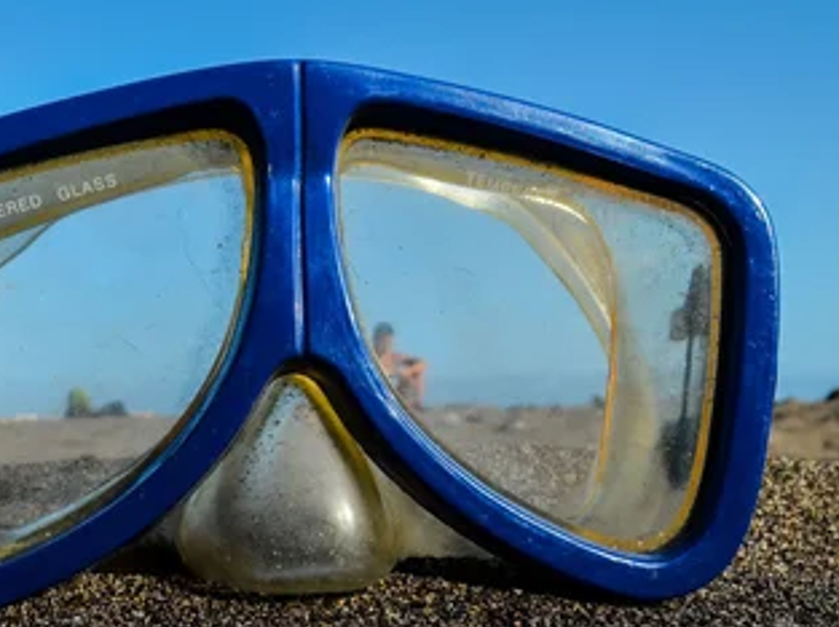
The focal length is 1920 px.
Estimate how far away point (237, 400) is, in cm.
30.8
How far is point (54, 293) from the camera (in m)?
0.333
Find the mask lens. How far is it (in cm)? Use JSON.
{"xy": [41, 336], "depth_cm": 33.6}
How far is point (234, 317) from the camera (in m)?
0.315
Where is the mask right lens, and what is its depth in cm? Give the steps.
Location: (537, 325)
Opposite edges: (360, 132), (692, 497)
Apparent span = sqrt((692 - 360)^2 + (497 - 132)^2) = 493 px
Actual span: about 8.4 cm
Depth = focal length * actual span / apparent span = 1920 * 8.4 / 493 = 32.7 cm
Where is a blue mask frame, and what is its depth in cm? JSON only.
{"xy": [290, 320], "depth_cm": 30.7}
